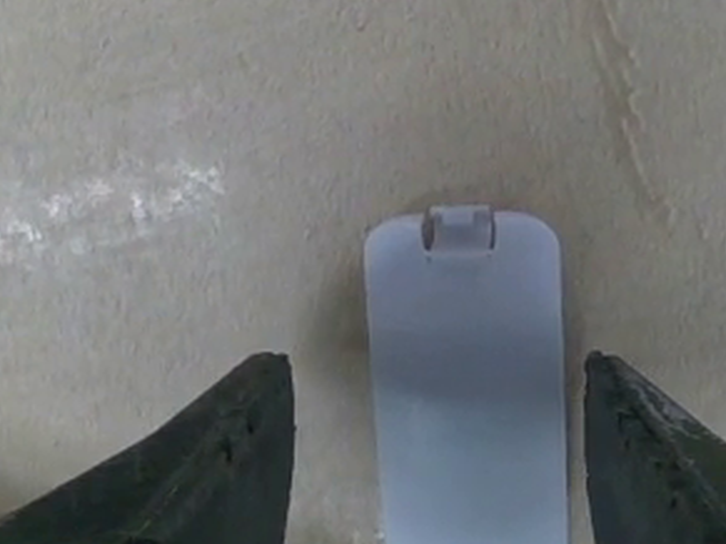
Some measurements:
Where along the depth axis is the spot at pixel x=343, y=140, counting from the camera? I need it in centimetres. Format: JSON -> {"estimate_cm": 15.4}
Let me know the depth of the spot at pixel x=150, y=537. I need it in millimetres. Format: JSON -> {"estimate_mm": 83}
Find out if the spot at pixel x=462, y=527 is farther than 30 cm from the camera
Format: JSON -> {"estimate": false}
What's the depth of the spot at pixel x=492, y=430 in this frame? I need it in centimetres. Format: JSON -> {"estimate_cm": 15.9}
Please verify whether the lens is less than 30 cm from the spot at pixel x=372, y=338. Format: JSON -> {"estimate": true}
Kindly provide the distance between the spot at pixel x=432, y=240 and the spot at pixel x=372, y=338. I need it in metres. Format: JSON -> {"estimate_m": 0.017}
